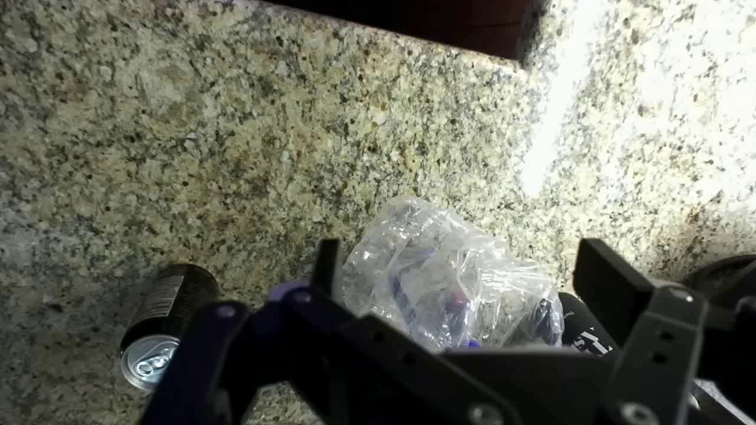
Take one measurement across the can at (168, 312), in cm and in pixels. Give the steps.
Physical span ≈ 12.4 cm
Edge pixels: (125, 376), (200, 267)
Span in the image = √((200 - 125)² + (376 - 267)²) = 132 px
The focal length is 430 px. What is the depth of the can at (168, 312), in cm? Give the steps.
Depth = focal length · physical span / span in the image = 430 · 12.4 / 132 = 40.4 cm
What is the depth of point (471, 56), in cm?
44.0
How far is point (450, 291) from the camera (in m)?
0.413
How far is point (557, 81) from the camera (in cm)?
47.1
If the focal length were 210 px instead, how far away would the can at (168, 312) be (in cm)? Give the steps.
Depth = focal length · physical span / span in the image = 210 · 12.4 / 132 = 19.7 cm
